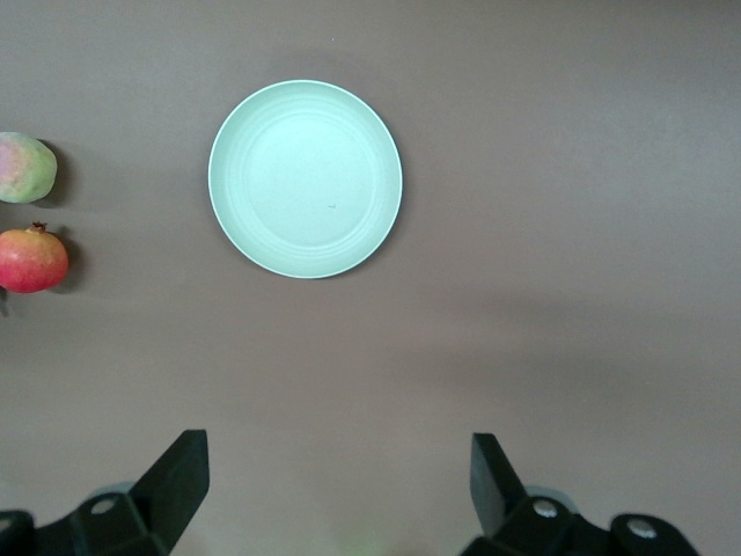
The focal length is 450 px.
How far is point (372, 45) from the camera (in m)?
0.514
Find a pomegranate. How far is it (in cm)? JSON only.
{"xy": [35, 261], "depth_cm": 51.0}
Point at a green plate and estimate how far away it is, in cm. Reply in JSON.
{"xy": [305, 165], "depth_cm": 54.0}
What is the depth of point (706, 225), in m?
0.554
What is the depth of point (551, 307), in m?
0.579
